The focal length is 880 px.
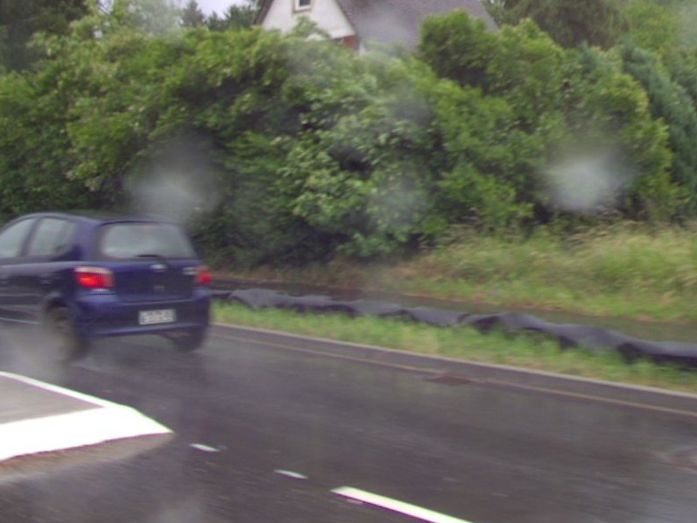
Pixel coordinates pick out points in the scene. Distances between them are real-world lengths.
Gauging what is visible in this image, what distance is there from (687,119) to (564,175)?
5.71 meters

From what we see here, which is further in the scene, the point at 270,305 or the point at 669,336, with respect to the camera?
the point at 669,336

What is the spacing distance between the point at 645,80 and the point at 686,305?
9.68 meters

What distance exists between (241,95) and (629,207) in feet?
25.1

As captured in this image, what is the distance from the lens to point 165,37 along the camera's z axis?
19.5 metres

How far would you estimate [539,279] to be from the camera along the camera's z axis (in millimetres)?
12928

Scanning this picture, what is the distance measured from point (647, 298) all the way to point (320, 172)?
17.7 feet

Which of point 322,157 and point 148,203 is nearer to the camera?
point 322,157

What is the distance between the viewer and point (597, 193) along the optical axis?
52.9 ft

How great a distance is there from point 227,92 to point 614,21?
169 ft

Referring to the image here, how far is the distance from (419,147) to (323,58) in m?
2.22

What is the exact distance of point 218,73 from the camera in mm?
14660

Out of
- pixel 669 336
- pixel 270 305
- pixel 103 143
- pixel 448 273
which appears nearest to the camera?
pixel 270 305

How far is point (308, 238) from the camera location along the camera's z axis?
14.5 meters

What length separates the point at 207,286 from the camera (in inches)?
319

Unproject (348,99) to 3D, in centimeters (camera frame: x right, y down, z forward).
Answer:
(1, -258, 1430)

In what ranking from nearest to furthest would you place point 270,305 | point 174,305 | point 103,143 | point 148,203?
point 174,305
point 270,305
point 103,143
point 148,203

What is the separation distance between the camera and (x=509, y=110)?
51.7 ft

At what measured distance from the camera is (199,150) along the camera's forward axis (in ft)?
50.7

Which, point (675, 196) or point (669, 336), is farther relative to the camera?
point (675, 196)

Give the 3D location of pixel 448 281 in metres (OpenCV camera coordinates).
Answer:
(1.53, 0.30, 13.47)

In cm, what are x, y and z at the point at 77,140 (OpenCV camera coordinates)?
(-494, -216, 1628)

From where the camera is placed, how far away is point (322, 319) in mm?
10626
